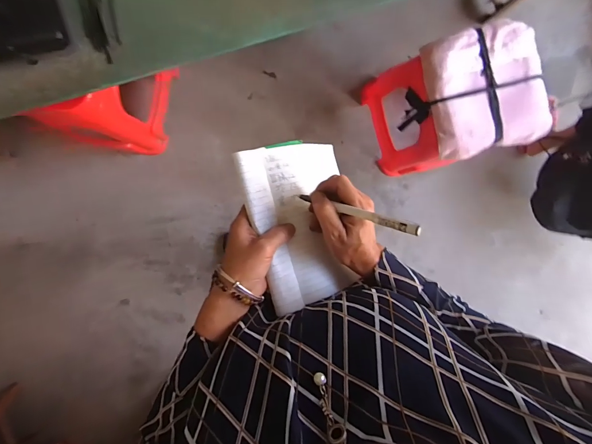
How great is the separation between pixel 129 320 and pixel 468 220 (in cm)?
166.6

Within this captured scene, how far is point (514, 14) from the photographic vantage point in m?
1.299

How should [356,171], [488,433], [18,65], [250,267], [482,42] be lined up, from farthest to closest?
[356,171]
[482,42]
[18,65]
[250,267]
[488,433]

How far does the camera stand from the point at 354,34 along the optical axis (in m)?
1.388

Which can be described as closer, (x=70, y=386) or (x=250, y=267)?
(x=250, y=267)

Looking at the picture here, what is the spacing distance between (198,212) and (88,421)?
111.5 centimetres

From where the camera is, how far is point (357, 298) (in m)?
0.351

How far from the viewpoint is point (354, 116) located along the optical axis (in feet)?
4.566

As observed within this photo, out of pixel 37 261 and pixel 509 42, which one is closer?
pixel 509 42

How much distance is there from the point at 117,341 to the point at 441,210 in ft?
5.294

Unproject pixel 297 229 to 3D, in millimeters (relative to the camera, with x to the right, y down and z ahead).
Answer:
(2, 10, 415)

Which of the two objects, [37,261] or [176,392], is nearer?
[176,392]

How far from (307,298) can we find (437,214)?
3.823ft

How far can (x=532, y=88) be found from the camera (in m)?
0.933

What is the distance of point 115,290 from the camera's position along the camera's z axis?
1607 mm

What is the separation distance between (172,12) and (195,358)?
68.2 cm

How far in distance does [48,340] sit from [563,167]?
90.68 inches

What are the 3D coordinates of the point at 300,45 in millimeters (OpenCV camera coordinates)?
(17, -689, 1303)

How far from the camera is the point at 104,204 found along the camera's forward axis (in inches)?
59.76

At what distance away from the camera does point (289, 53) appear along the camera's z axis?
1.316 m

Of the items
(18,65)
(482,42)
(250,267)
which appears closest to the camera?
(250,267)

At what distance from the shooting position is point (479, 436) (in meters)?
0.219

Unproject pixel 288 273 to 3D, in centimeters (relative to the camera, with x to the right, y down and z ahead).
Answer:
(-0.9, 6.2, 40.2)
